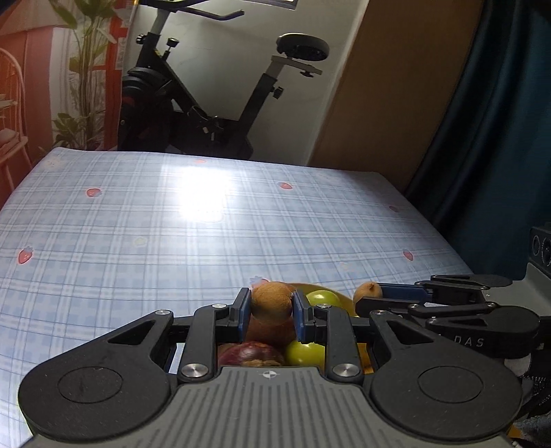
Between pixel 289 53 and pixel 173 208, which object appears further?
pixel 289 53

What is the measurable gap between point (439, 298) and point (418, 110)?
1.934 ft

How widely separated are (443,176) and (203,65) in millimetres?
1092

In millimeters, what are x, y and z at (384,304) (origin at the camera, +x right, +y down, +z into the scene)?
(82, 54, 177)

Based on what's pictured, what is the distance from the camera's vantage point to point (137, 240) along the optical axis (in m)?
0.291

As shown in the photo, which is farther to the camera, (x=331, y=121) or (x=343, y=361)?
(x=331, y=121)

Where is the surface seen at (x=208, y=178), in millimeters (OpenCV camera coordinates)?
(-117, -94, 436)

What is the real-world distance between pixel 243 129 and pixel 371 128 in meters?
0.548

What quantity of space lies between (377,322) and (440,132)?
0.716 metres

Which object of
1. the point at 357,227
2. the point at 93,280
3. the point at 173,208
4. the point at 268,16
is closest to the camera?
the point at 93,280

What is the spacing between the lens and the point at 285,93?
1106 mm

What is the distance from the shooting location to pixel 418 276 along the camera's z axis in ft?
1.246

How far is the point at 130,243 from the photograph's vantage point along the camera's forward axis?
284 mm

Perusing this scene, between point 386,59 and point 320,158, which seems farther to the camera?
point 320,158

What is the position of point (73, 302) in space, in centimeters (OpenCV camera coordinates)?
(-21.0, 7.3, 19.8)

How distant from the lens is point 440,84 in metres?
0.495

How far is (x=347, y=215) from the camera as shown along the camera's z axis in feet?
1.510

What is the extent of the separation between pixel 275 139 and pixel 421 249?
3.228 ft

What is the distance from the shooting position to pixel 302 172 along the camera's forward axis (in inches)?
21.65

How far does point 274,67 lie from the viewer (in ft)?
2.651

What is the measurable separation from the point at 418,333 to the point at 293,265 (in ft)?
0.866

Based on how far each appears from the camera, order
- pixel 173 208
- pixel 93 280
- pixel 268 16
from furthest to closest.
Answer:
pixel 268 16 → pixel 173 208 → pixel 93 280

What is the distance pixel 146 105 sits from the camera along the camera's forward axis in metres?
0.920
